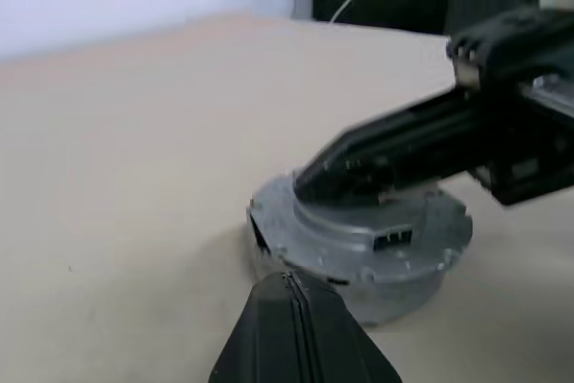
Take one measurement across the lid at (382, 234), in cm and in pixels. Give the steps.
Real size ≈ 8.7 cm
Edge pixels: (254, 222), (466, 243)
Apparent size = √((466 - 254)² + (243 - 222)²) = 213 px
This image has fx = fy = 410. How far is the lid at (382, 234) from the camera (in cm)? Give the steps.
Depth = focal length × real size / apparent size = 410 × 8.7 / 213 = 16.7 cm
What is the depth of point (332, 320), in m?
0.072
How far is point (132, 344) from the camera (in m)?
0.164
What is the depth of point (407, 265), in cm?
15.7
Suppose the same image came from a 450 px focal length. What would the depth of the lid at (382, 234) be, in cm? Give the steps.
Depth = focal length × real size / apparent size = 450 × 8.7 / 213 = 18.4 cm
